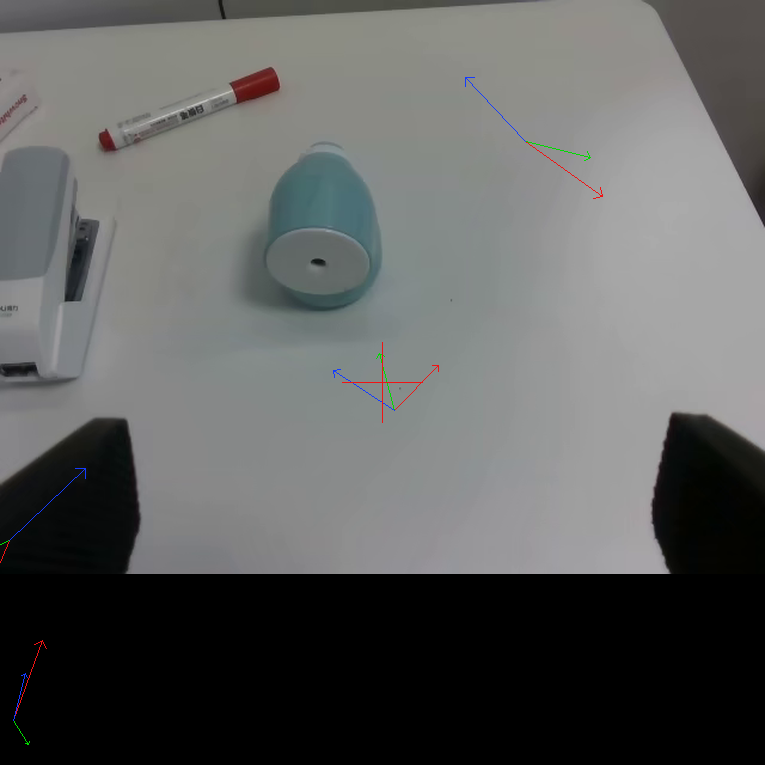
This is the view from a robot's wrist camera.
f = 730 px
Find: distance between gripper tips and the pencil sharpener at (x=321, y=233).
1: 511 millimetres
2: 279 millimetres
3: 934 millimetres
2
